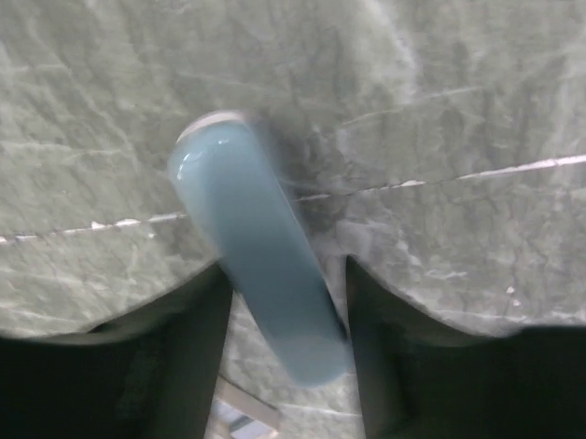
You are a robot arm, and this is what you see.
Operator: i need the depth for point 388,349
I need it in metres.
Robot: It's about 0.07 metres away.
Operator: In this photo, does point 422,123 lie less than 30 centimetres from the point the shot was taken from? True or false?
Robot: True.
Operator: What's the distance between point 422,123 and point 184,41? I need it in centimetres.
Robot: Estimated: 9 centimetres.
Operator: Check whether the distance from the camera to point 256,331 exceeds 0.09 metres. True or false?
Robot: True.
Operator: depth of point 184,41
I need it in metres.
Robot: 0.13 metres.
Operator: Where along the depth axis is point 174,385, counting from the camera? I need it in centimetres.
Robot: The depth is 8 centimetres.
